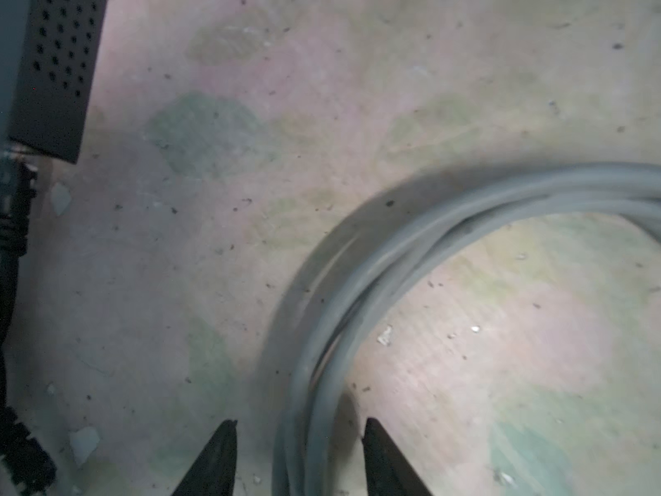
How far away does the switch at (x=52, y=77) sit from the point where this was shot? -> Approximately 8.8 cm
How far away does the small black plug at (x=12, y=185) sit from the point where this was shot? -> Approximately 8.2 cm
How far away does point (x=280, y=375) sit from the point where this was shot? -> Approximately 10.1 cm
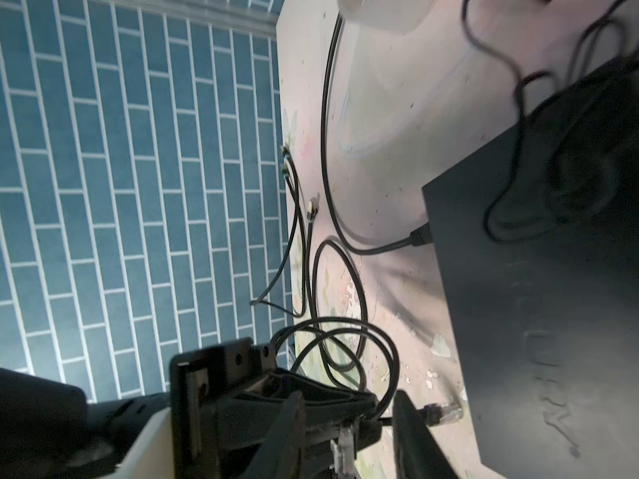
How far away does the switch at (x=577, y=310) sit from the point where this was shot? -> Approximately 9.4 cm
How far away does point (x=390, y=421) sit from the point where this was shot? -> Approximately 15.1 cm
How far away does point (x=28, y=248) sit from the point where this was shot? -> Approximately 54.2 cm
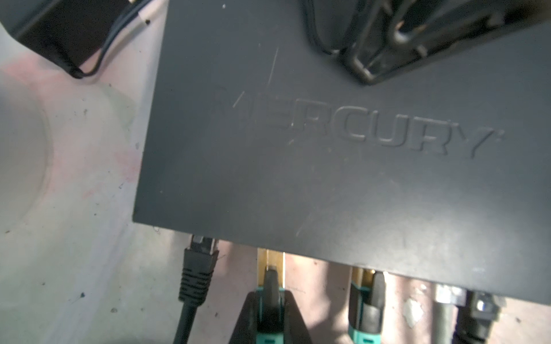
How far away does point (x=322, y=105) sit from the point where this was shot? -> Approximately 7.7 cm
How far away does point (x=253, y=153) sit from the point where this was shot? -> Approximately 7.9 cm
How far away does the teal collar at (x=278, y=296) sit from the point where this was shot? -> Approximately 8.1 cm
